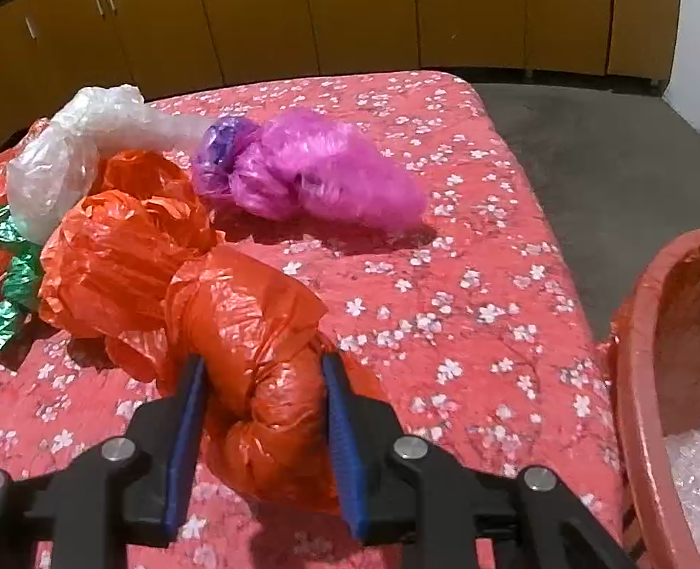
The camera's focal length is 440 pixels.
**Question:** How far away from the viewer does the surface at (448,562) sit in centimetres?
**Answer:** 5.4 centimetres

**Question:** Depth reading at the surface at (479,339) in centimetres?
**Answer:** 19.7 centimetres

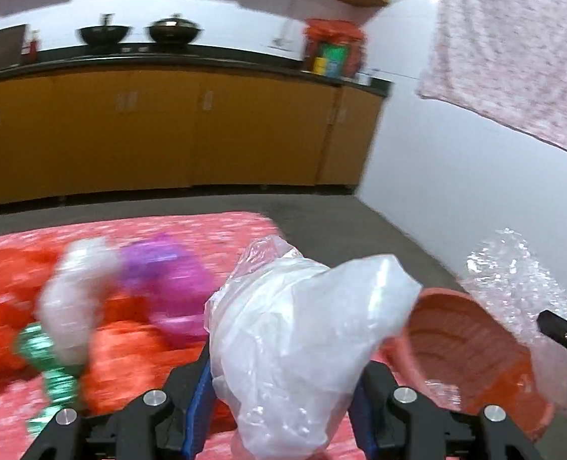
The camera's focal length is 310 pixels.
**Question:** How far away from the viewer does the surface at (331,340) sit in centimetres?
**Answer:** 7.7 centimetres

**Question:** Depth reading at the surface at (320,164) in centimetres?
**Answer:** 191.4 centimetres

